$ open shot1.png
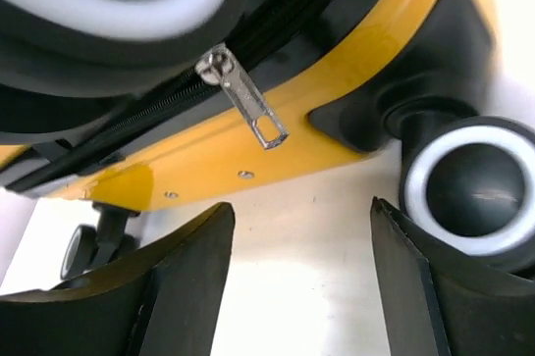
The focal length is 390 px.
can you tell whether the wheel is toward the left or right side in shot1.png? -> left
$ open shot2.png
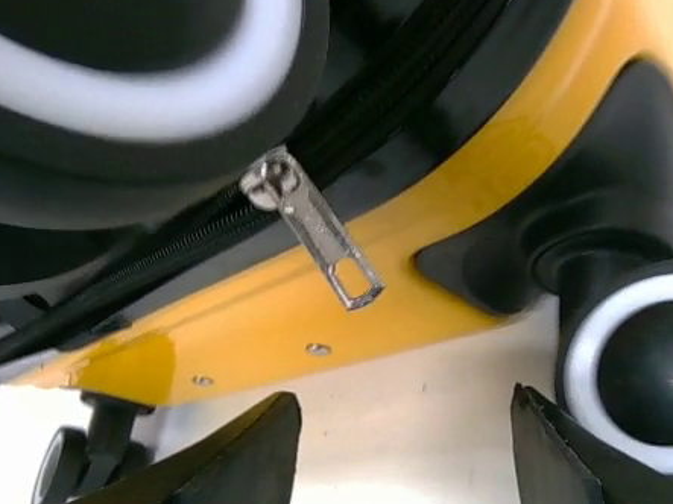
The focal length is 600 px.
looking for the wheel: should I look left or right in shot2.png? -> left
